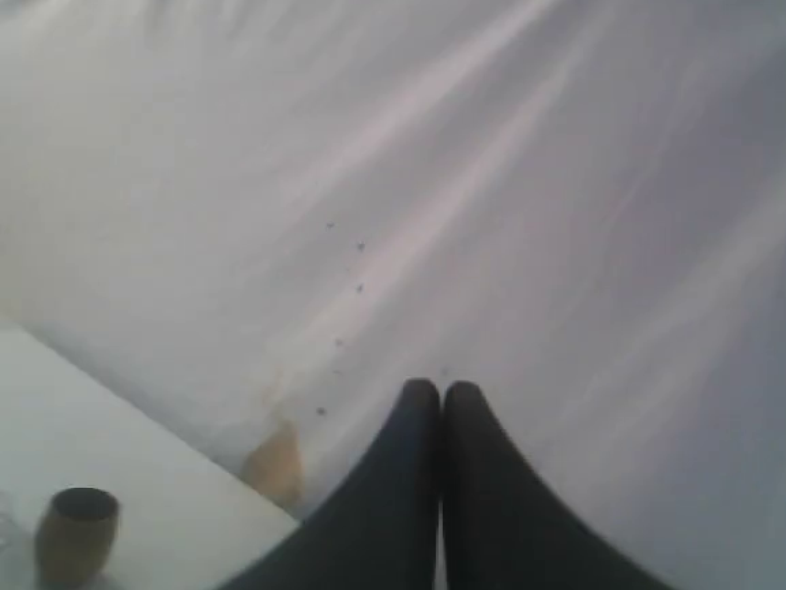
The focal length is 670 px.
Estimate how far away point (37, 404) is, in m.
1.03
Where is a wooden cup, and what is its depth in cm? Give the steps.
Location: (78, 534)
Endpoints: (34, 540), (113, 540)
Size in pixels = 113 - 34 = 79 px
True size ≈ 7.6 cm
Distance from the camera = focal length × true size / size in pixels = 670 × 7.6 / 79 = 64.5 cm
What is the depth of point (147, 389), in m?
1.13
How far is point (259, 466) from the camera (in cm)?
102.3
